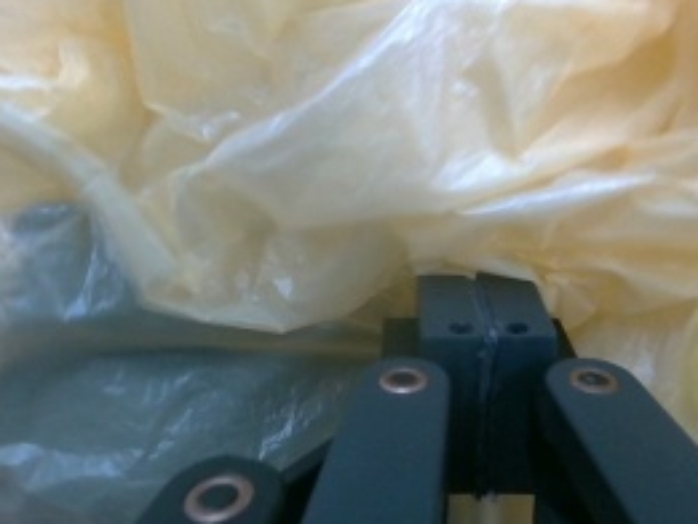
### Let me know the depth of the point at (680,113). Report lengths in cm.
11.5cm

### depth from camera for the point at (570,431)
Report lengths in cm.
6.3cm

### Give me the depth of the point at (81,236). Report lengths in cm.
17.0cm

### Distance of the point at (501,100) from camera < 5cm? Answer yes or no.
no

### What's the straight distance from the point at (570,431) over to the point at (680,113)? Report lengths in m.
0.085m

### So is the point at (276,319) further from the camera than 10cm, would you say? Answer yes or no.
yes

